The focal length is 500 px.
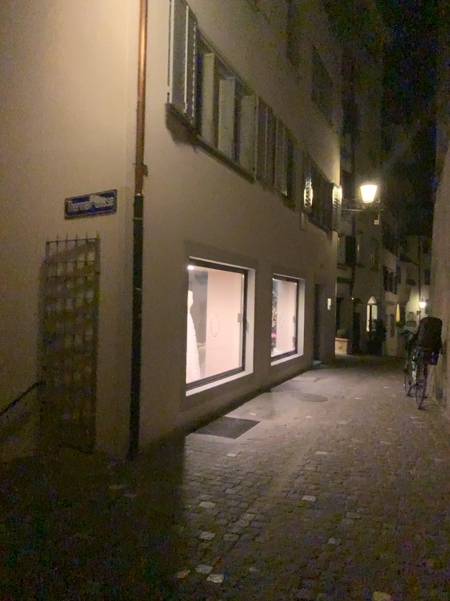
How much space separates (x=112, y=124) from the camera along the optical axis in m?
4.79

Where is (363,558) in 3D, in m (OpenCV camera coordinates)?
(0.83, 1.59, 3.00)

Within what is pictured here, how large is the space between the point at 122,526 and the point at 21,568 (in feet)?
2.34

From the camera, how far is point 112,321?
4.74 meters

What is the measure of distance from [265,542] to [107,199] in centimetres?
322

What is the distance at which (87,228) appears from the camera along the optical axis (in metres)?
4.76

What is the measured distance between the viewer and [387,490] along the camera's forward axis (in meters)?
3.99

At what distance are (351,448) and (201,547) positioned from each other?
7.59 feet

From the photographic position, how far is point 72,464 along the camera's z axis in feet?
14.6

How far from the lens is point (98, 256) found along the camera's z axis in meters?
4.75

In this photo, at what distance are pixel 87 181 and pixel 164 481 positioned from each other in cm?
282

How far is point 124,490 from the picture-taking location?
3938 millimetres

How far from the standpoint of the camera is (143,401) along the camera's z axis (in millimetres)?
4938

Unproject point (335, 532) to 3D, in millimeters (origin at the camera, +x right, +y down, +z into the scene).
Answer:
(736, 1581, 3312)

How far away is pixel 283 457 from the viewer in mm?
4762

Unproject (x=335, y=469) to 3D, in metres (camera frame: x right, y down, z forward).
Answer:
(0.99, 1.56, 4.46)
